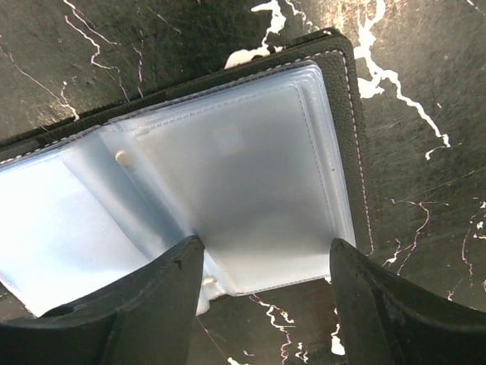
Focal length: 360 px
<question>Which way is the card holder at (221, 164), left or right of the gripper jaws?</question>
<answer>left</answer>
